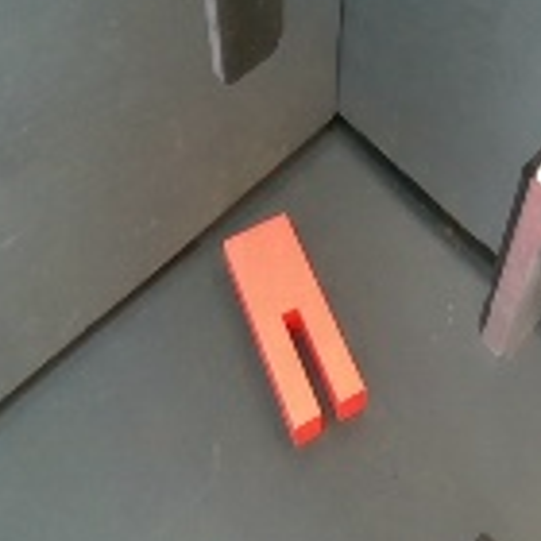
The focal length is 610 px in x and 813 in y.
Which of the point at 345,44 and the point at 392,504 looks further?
the point at 345,44

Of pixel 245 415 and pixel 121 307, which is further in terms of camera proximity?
pixel 121 307

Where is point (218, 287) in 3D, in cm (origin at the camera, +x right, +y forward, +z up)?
(-2.9, 35.7, -0.8)

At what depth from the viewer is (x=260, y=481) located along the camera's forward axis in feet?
0.979

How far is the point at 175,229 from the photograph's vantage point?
36.0 cm

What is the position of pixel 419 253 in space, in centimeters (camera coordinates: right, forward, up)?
(9.0, 36.0, 0.8)

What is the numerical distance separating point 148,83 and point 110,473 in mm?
162

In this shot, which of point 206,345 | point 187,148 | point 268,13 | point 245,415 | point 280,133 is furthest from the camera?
point 280,133

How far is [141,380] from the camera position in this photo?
0.330m

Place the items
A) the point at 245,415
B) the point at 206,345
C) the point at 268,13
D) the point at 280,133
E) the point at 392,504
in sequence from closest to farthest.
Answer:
1. the point at 268,13
2. the point at 392,504
3. the point at 245,415
4. the point at 206,345
5. the point at 280,133

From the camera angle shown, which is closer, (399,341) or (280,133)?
(399,341)

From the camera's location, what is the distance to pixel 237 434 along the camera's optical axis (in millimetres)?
311

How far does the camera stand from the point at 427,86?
0.371 metres

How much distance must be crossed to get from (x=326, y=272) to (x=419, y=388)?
7.7cm

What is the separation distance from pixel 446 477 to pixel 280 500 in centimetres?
8.2

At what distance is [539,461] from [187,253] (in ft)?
0.708

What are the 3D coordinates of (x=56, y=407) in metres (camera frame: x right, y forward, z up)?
(-0.112, 0.326, -0.054)

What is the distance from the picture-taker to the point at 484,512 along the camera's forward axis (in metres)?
0.282

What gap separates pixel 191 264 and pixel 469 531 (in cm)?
19.2

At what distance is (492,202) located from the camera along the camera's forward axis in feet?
1.130

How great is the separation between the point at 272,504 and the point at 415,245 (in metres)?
0.148

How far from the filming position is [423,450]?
29.9 cm

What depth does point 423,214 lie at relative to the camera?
0.374 metres
